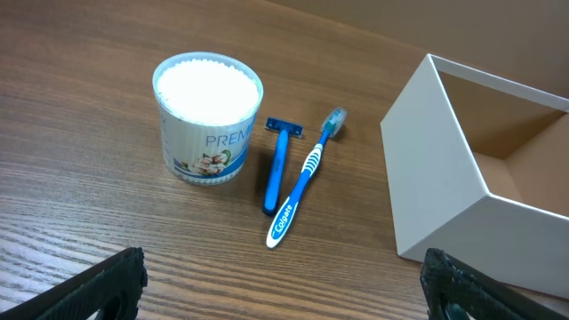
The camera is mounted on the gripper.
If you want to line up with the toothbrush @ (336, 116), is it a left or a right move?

right

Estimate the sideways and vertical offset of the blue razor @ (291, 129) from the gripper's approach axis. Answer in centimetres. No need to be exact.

right by 1 cm, down by 4 cm

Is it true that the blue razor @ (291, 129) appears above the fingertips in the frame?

yes

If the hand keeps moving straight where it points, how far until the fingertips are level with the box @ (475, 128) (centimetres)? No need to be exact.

approx. 27 cm

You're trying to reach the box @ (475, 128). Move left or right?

right

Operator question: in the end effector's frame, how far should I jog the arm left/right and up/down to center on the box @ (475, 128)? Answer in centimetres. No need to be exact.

right by 24 cm, down by 5 cm

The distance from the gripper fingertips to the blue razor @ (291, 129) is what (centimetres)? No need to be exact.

approx. 23 cm

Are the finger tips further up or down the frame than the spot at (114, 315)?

up

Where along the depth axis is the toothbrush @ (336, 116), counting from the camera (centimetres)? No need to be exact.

approx. 32 cm

